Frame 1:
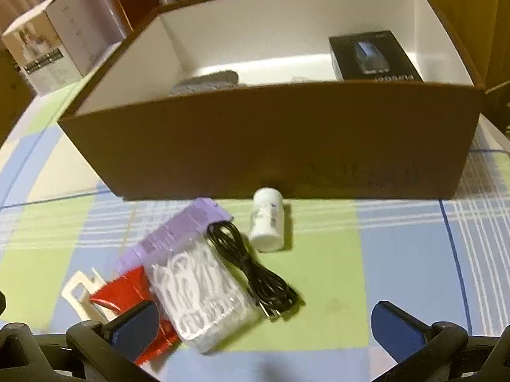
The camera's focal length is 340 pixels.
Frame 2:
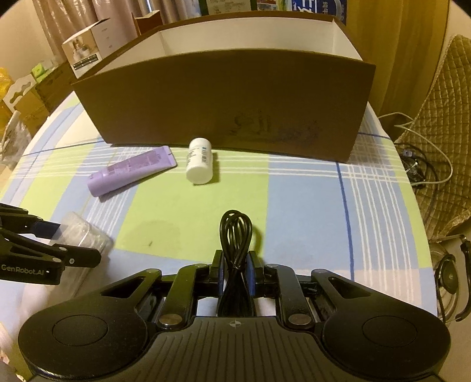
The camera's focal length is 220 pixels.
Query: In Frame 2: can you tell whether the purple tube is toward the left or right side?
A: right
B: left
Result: B: left
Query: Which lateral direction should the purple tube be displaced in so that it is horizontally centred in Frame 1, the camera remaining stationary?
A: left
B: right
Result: B: right
